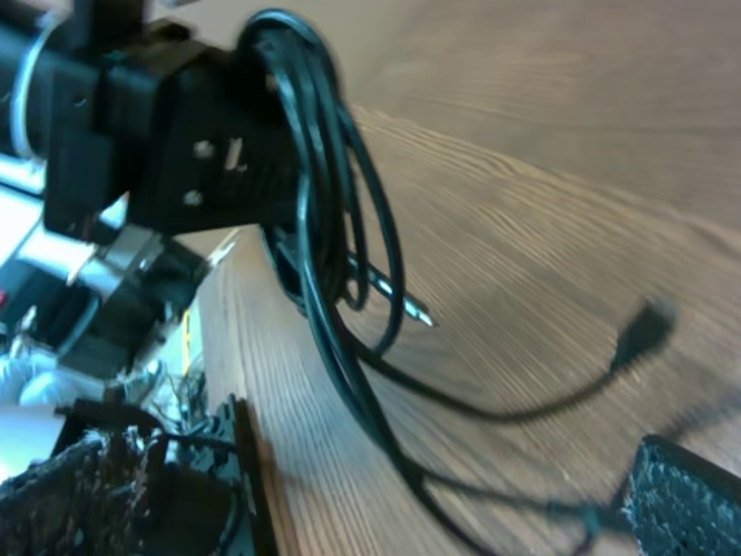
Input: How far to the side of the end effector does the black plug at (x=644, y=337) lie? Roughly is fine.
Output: right by 5 in
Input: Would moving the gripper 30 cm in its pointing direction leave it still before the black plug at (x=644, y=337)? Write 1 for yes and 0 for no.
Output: 0
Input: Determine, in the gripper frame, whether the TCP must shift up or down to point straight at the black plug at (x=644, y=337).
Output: down
